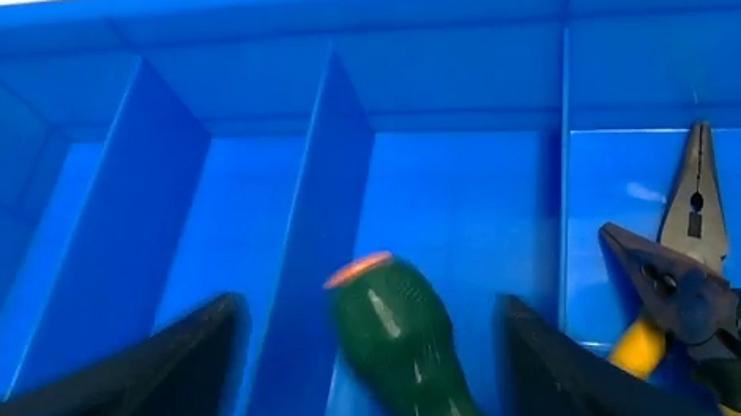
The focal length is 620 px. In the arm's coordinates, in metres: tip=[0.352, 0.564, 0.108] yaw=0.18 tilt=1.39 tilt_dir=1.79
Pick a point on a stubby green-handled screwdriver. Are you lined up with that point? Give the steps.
Stubby green-handled screwdriver: at (396, 333)
Spot straight below the gripper: (404, 364)
Error right in the image ≈ -0.001 m
Error up in the image ≈ 0.009 m
Image right, in the arm's axes = (cos(yaw), sin(yaw)) = (cos(0.18), sin(0.18)) = (0.984, 0.179)
Image up, in the arm's axes = (-sin(yaw), cos(yaw)) = (-0.179, 0.984)
Move = error right · image right + error up · image up = -0.001 · (0.984, 0.179) + 0.009 · (-0.179, 0.984) = (-0.003, 0.009) m
Target = tip + move = (0.352, 0.564) + (-0.003, 0.009) = (0.349, 0.573) m
Length of the move = √((-0.003)² + 0.009²) = 0.009 m
Lined up (within 0.02 m)? 0.009 < 0.02, so yes
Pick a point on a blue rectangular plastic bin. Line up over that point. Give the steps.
Blue rectangular plastic bin: at (107, 161)
Spot straight below the gripper: (404, 364)
Error right in the image ≈ -0.108 m
Error up in the image ≈ 0.078 m
Image right, in the arm's axes = (cos(yaw), sin(yaw)) = (cos(0.18), sin(0.18)) = (0.984, 0.179)
Image up, in the arm's axes = (-sin(yaw), cos(yaw)) = (-0.179, 0.984)
Move = error right · image right + error up · image up = -0.108 · (0.984, 0.179) + 0.078 · (-0.179, 0.984) = (-0.120, 0.057) m
Target = tip + move = (0.352, 0.564) + (-0.120, 0.057) = (0.232, 0.621) m
Length of the move = √((-0.120)² + 0.057²) = 0.133 m
Lined up already (within 0.02 m)? 0.133 ≥ 0.02, so no
